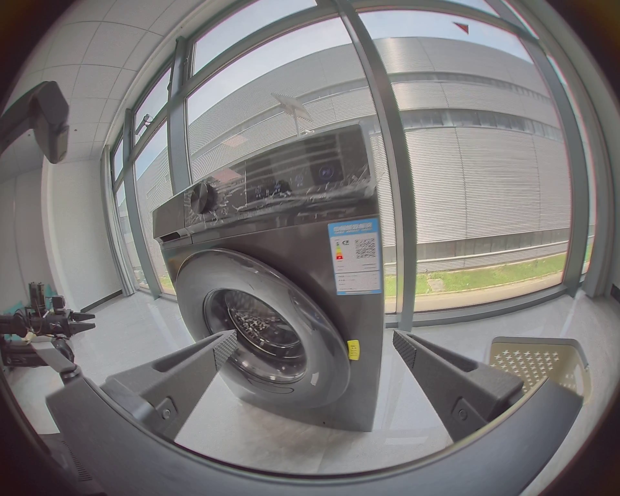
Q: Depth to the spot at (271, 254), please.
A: 26.7 centimeters
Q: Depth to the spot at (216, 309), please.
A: 40.8 centimeters
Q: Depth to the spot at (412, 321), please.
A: 73.9 centimeters
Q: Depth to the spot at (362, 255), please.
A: 22.2 centimeters
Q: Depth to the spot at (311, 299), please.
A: 26.8 centimeters
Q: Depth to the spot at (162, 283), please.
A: 179.5 centimeters
